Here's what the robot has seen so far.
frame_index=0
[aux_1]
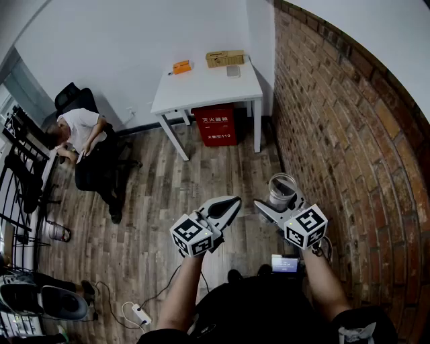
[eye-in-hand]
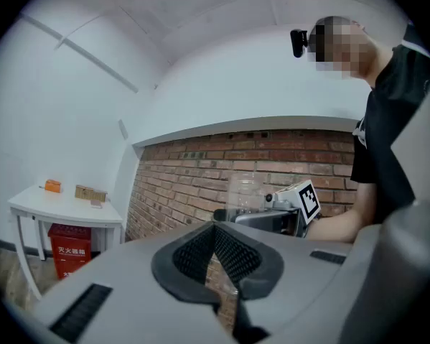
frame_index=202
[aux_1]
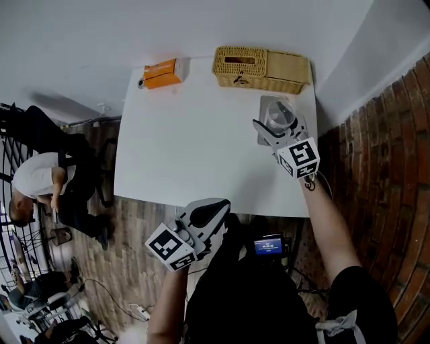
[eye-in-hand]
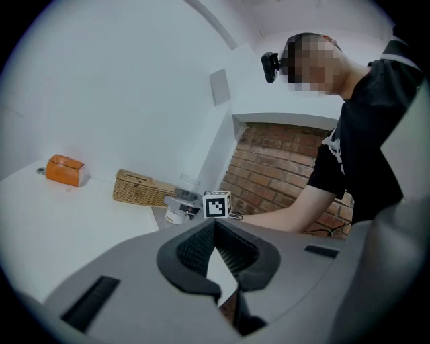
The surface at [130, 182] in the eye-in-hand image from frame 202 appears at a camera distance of 33 cm.
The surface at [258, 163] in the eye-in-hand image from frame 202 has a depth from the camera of 56 cm.
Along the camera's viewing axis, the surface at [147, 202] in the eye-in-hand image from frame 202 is 38 cm out.
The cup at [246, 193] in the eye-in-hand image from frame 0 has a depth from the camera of 17 cm.
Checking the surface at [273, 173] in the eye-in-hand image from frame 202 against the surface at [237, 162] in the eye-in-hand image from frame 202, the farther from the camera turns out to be the surface at [237, 162] in the eye-in-hand image from frame 202.
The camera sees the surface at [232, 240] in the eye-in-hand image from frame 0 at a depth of 8 cm.
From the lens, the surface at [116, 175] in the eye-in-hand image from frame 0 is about 87 cm away.
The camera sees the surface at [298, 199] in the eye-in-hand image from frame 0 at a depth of 15 cm.
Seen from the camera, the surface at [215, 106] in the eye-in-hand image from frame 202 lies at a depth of 64 cm.
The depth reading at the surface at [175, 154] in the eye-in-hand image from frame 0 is 79 cm.
